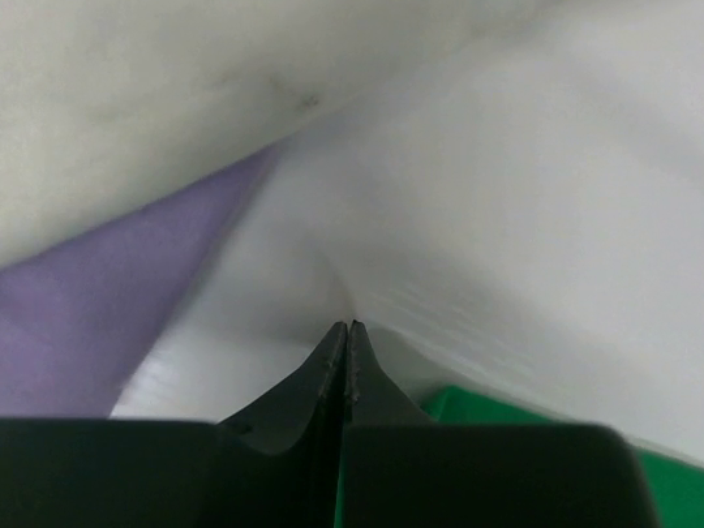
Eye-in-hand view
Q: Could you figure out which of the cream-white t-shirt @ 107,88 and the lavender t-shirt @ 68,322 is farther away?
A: The lavender t-shirt
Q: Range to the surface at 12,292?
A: 12 cm
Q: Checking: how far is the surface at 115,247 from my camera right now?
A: 12 cm
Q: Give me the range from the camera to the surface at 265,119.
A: 9 cm
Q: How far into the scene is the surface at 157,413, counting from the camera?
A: 15 cm
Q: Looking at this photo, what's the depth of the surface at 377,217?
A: 14 cm
